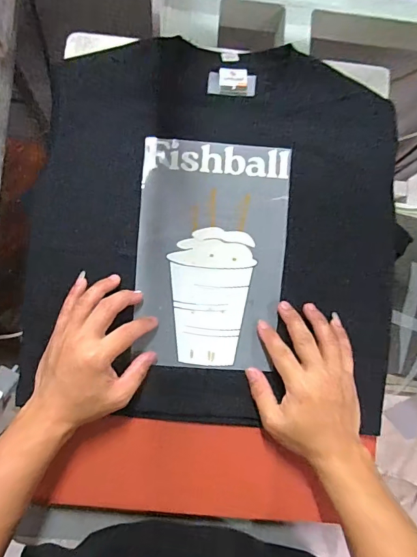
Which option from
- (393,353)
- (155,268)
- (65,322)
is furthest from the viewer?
(393,353)

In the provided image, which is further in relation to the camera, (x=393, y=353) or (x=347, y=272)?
(x=393, y=353)

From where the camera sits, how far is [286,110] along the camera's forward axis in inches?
20.26

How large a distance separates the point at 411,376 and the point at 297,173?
0.317m

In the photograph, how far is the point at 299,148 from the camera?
0.508m

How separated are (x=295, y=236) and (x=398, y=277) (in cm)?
18.7

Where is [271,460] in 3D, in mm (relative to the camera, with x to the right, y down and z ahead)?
(70, 205, 450)

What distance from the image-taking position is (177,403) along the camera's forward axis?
0.446 metres

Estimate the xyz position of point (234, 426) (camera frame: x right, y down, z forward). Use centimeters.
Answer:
(2.9, 16.6, 45.2)

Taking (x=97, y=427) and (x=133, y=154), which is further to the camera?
(x=133, y=154)

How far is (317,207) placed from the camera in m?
0.501

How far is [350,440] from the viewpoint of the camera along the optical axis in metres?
0.413

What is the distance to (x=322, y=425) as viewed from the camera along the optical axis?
1.352ft

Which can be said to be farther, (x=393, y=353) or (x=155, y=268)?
(x=393, y=353)

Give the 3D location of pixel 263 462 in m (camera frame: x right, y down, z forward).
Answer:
(0.061, 0.207, 0.451)

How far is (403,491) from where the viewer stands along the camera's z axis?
128.6cm

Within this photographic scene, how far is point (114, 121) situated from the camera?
0.487 m

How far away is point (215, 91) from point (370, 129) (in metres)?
0.188

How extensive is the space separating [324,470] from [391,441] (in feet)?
3.289

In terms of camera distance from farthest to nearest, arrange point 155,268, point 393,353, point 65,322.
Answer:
point 393,353
point 155,268
point 65,322

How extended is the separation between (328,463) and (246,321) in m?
0.167

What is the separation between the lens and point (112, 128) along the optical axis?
48.6 cm

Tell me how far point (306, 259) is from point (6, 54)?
0.520m
